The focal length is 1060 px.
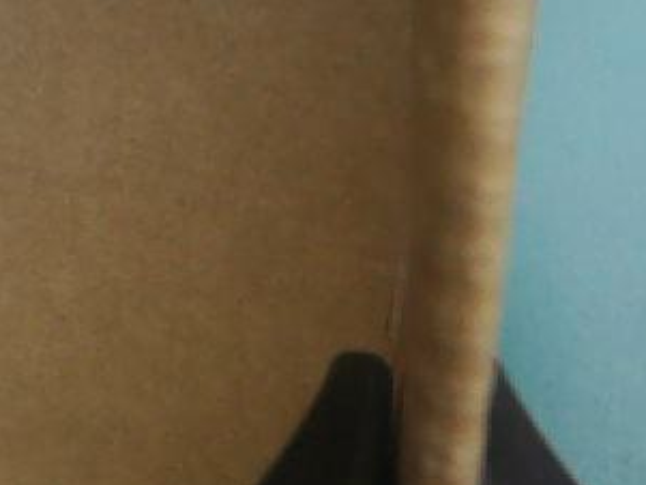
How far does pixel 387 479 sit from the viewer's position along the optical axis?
96 mm

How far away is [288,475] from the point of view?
94 millimetres

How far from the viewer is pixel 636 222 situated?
13.63 inches

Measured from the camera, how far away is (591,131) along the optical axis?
358 mm

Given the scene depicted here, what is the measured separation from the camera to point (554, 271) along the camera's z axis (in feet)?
1.134

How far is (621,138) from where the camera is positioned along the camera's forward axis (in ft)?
1.165

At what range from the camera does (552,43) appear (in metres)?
0.369

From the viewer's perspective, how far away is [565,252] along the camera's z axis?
0.347 m
